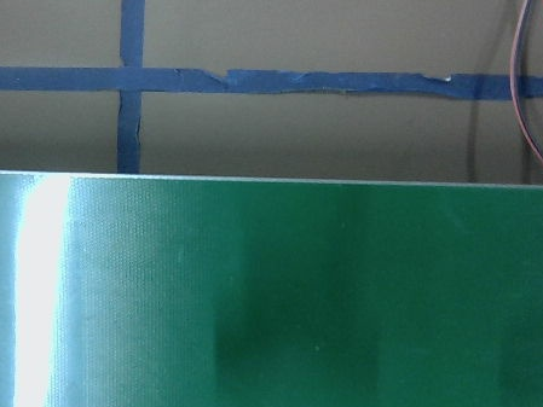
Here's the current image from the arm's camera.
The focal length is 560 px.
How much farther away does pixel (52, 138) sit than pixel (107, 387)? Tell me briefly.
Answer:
About 2.7 inches.
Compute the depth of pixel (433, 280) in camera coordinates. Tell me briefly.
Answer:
6.5 inches or so.
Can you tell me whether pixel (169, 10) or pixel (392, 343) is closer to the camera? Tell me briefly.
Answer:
Closer: pixel (392, 343)
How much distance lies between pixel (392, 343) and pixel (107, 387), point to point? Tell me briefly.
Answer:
Just about 3.6 inches.
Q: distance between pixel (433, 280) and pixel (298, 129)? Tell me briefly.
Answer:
3.7 inches or so.
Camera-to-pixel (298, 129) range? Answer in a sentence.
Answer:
The camera is 9.3 inches from pixel (298, 129).
